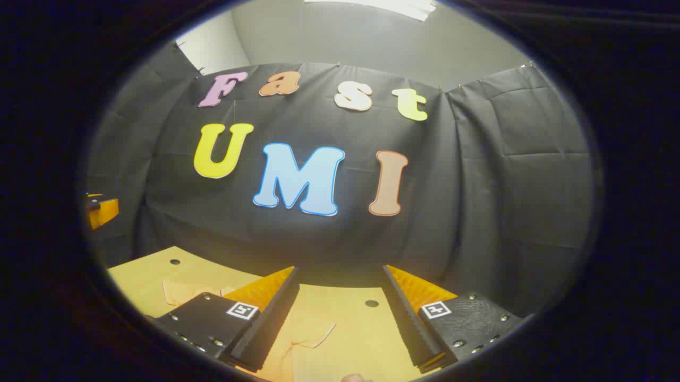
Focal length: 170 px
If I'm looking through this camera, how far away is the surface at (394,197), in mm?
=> Around 701 millimetres.
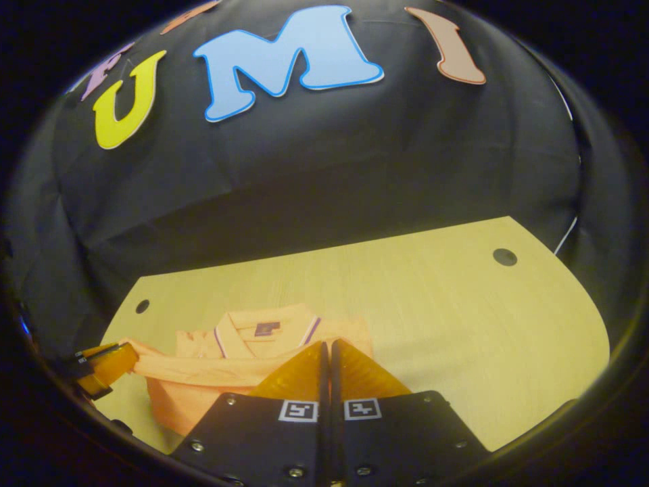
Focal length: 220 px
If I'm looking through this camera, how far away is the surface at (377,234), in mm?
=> Around 475 millimetres.
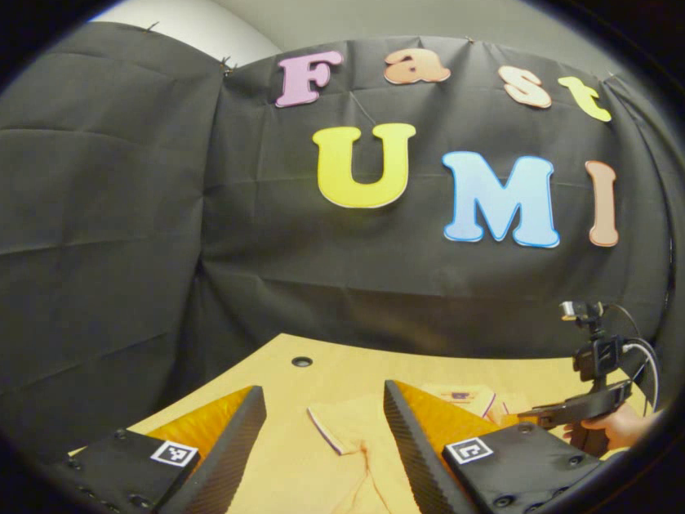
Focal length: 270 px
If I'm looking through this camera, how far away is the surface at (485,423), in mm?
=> Around 81 millimetres.
